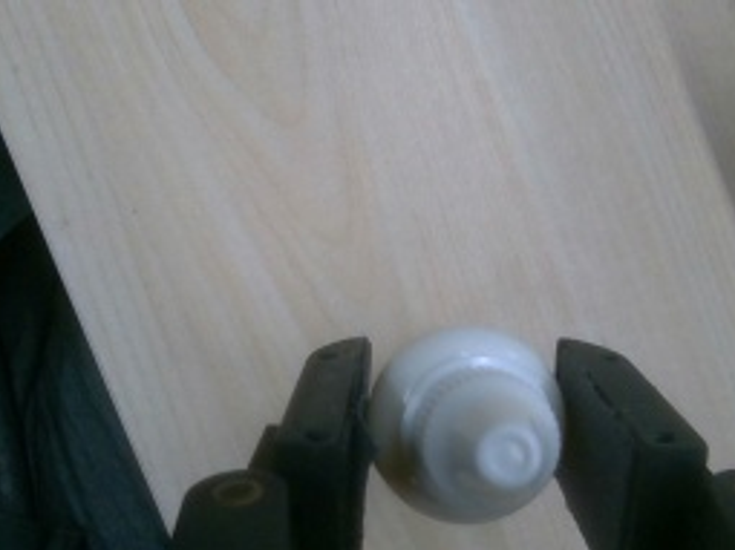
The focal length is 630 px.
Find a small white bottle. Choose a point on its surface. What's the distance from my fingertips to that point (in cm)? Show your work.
Where the fingertips would meet: pixel (452, 381), depth: about 11.2 cm
Small white bottle: pixel (465, 401), depth: about 8.1 cm
Forward = object depth - fingertip depth = 8.1 - 11.2 = -3.1 cm
Right of the fingertips: about -0.1 cm
Down from the fingertips: about 0.1 cm
Straight-line distance = sqrt(forward^2 + right^2 + down^2) = sqrt((-3.1)^2 + (-0.1)^2 + 0.1^2) = 3.1 cm
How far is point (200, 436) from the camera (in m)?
0.144
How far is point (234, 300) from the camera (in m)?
0.145
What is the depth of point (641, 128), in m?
0.155
